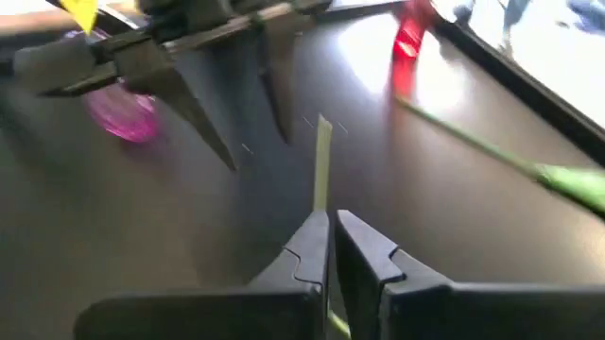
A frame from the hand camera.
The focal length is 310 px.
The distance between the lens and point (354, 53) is 49 cm.
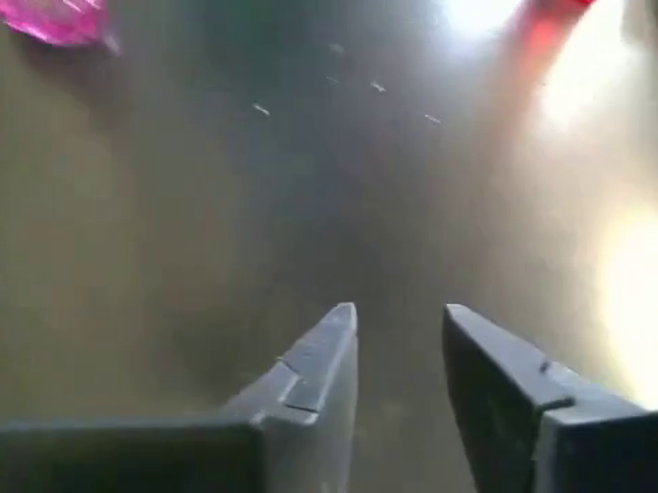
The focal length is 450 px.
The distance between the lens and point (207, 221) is 26 cm.
